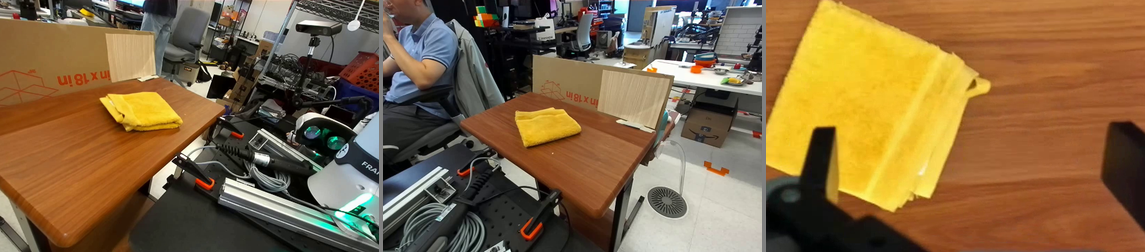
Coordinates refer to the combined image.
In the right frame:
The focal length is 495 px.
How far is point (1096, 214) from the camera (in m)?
0.55
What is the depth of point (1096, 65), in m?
0.50
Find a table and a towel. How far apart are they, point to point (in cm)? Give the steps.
Table: at (1049, 26), depth: about 49.0 cm
Towel: at (861, 87), depth: about 48.6 cm
Difference in the image plane: about 19.6 cm
Depth difference = 49.0 - 48.6 = 0.4 cm
Straight-line distance = sqrt(difference in the image plane^2 + depth difference^2) = sqrt(19.6^2 + 0.4^2) = 19.6 cm
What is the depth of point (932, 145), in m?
0.49
